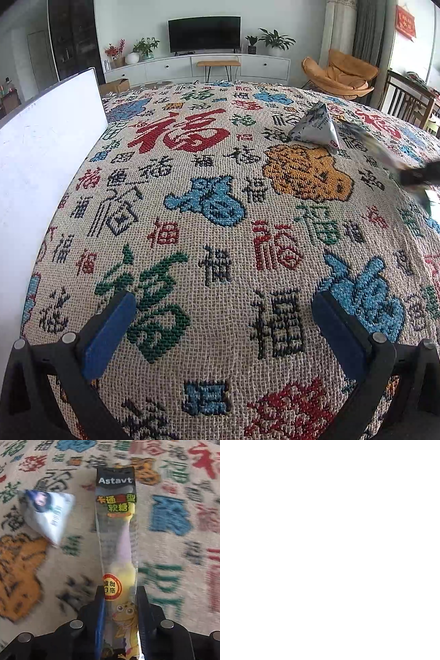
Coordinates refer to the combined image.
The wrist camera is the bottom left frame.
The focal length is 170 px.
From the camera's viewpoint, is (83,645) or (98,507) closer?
(83,645)

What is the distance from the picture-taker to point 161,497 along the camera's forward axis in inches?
6.71

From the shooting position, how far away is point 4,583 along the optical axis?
0.449 feet

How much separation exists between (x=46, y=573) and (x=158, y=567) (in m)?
0.094

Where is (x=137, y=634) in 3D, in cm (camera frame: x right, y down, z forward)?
(1.6, 5.2, 9.7)

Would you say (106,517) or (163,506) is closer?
(106,517)

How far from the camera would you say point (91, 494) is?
17.7cm

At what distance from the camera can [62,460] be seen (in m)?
0.210

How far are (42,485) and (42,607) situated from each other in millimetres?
142

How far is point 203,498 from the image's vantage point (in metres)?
0.169

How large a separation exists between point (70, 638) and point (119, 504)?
9.6cm

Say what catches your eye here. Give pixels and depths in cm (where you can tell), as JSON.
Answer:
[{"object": "white pyramid-shaped snack packet", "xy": [50, 513], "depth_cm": 13.8}, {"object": "long clear gummy-candy packet", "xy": [118, 530]}, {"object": "patterned tablecloth", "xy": [204, 544], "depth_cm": 14.4}]

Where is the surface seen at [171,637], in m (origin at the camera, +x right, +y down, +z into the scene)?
(0.027, 0.040, 0.067)

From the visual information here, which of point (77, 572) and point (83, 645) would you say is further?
point (77, 572)

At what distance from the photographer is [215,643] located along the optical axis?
0.059 m

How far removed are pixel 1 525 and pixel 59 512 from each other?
8.1 cm

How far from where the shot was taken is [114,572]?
0.364 feet

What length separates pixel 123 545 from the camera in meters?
0.116
